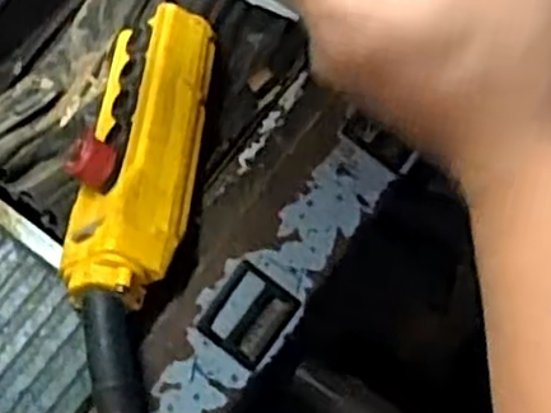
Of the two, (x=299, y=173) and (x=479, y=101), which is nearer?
(x=479, y=101)

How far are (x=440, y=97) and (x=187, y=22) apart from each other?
36.4 cm

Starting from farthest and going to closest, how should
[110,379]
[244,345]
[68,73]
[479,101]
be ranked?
[68,73], [244,345], [110,379], [479,101]

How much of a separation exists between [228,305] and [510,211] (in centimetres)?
29.0

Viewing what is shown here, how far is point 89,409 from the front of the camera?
1.763ft

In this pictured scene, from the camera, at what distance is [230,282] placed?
22.42 inches

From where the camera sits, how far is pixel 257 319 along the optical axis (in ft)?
1.867

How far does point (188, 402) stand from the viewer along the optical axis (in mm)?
546

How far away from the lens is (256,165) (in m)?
0.605

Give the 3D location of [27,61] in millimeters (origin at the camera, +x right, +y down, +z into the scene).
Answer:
(-194, -114, 663)

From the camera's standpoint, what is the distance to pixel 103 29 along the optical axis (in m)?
0.690

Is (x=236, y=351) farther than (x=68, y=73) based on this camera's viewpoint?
No

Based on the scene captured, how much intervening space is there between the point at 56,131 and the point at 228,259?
19.3cm

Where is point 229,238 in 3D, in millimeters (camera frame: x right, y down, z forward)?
(-31, 21, 580)

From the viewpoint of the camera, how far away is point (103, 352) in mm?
513

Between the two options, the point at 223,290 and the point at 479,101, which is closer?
the point at 479,101

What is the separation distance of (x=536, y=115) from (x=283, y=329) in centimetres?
31.0

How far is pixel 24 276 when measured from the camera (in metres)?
0.557

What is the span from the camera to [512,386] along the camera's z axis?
0.304 m

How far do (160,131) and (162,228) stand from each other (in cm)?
7.1

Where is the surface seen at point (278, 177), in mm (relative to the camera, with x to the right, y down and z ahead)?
(1, -20, 601)

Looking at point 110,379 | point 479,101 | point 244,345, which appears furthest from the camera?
point 244,345

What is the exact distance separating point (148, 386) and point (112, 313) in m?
0.056
